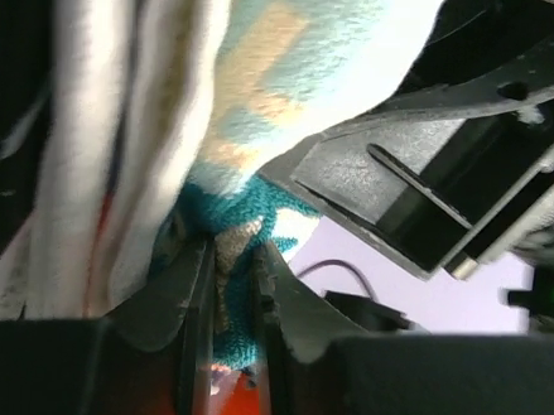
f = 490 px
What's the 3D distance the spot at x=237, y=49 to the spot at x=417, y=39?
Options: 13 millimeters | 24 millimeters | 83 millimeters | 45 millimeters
45 millimeters
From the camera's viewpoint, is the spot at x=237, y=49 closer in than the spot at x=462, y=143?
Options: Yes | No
Yes
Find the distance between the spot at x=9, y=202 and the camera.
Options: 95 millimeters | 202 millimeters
95 millimeters
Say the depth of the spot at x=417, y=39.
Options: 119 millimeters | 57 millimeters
119 millimeters
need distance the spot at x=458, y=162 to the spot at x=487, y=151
10 millimeters
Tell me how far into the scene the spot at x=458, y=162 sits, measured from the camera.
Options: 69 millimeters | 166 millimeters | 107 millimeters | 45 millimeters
166 millimeters
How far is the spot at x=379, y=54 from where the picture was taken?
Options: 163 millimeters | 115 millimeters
115 millimeters
